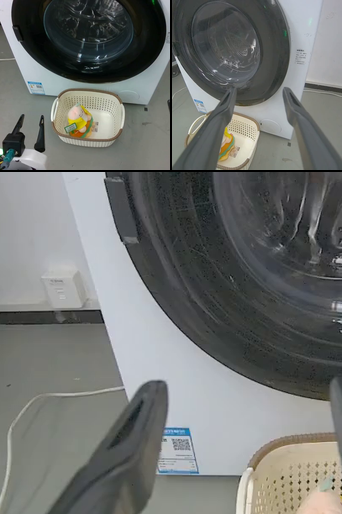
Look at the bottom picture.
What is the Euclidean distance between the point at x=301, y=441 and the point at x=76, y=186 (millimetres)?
about 410 mm
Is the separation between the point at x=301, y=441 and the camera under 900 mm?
yes
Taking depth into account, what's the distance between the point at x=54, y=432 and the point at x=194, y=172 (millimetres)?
about 653 mm
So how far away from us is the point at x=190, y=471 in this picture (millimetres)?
about 673 mm
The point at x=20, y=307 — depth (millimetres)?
about 1299 mm
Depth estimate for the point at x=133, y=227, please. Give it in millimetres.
about 419 mm
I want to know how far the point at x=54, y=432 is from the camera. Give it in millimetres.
about 898 mm
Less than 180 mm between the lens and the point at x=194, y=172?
no
